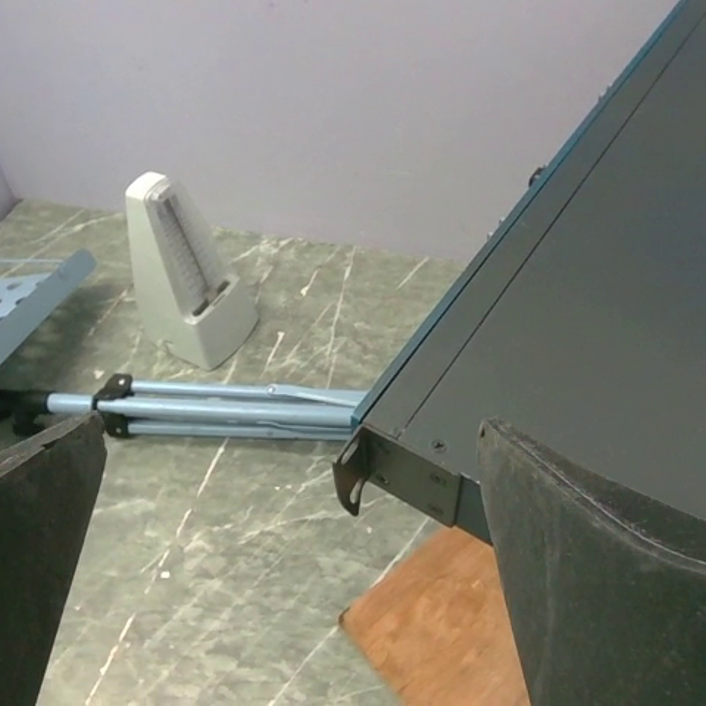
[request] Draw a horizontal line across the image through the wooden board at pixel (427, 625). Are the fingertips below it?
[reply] Nope.
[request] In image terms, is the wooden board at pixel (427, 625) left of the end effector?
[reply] Nope.
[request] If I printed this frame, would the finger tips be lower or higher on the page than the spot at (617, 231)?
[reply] Lower.
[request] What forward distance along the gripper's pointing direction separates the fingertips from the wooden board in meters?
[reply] 0.069 meters.
